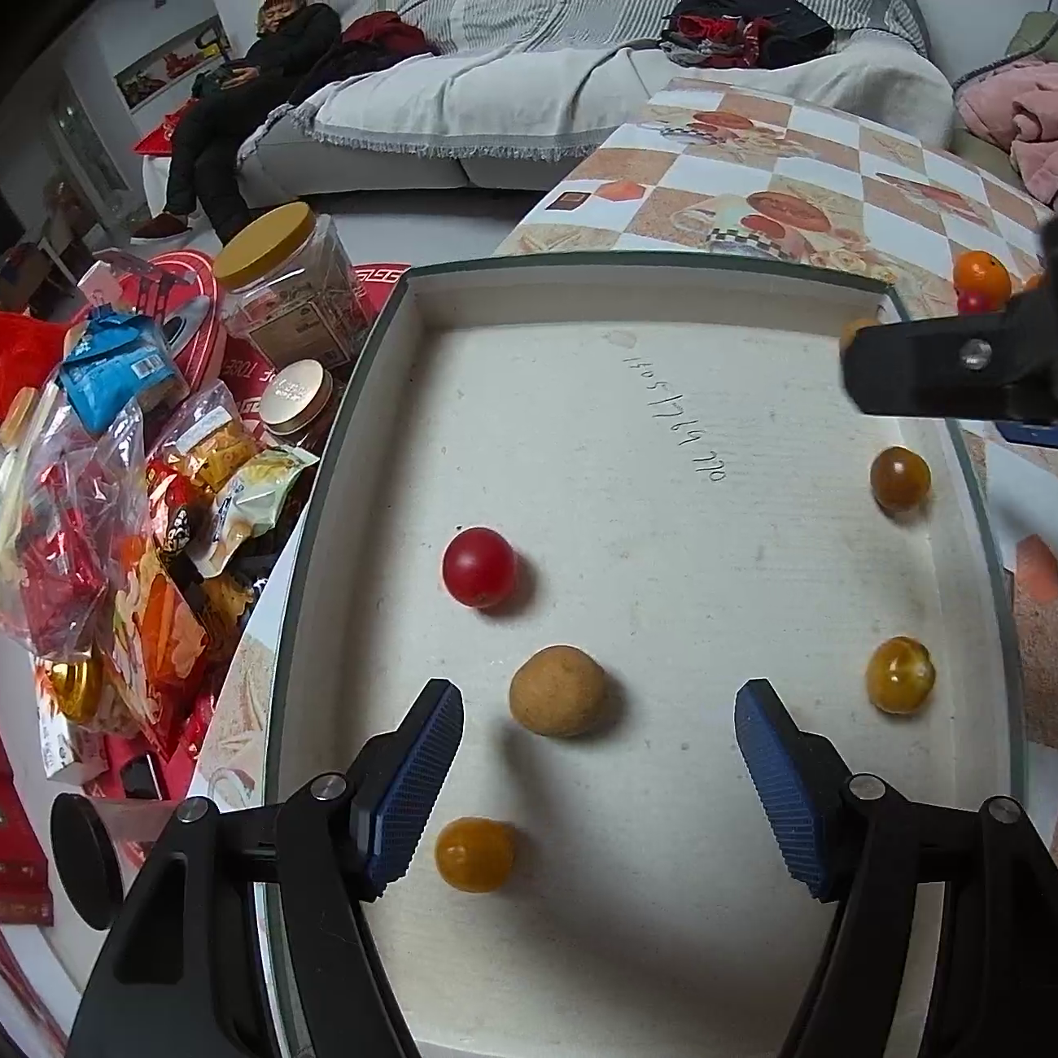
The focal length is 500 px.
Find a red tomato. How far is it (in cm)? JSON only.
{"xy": [478, 567], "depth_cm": 13.6}
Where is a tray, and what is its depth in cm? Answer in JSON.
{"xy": [649, 924], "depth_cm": 11.4}
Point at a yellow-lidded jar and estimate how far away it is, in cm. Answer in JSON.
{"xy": [292, 299], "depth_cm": 33.2}
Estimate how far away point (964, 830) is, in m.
0.061
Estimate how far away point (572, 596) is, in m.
0.151
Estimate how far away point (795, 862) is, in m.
0.071
